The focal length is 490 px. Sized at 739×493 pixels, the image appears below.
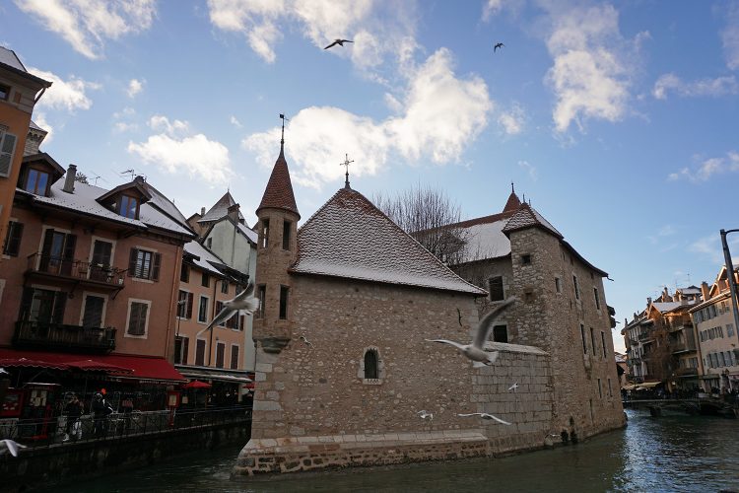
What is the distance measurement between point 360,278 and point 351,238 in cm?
257

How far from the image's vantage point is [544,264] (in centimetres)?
2323

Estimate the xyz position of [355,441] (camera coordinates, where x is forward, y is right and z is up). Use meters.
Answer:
(15.50, -0.45, -6.18)

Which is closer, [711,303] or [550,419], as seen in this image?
[550,419]

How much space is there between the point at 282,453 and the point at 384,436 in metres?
3.50

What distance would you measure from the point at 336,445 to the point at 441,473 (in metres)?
3.38

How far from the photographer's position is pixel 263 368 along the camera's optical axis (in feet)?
49.9

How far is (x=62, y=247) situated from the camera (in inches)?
814

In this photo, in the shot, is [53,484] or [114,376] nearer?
[53,484]

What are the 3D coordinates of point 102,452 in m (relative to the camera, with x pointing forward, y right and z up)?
(15.11, -8.25, -6.36)

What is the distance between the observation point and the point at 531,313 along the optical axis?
2286 cm

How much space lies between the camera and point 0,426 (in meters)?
12.8

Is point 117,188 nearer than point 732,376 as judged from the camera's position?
Yes

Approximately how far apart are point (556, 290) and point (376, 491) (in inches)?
583

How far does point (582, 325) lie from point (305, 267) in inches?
691

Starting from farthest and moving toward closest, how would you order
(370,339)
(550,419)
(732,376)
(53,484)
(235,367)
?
(732,376) → (235,367) → (550,419) → (370,339) → (53,484)

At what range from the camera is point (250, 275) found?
3434 centimetres

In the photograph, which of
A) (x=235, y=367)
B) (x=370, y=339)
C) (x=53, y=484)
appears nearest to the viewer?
(x=53, y=484)

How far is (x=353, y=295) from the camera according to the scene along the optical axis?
17078 millimetres

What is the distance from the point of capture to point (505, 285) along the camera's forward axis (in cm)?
2503

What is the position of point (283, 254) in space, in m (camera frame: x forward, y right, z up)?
(16.36, -2.89, -0.28)

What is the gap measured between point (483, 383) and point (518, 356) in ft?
8.96

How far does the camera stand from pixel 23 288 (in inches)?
757
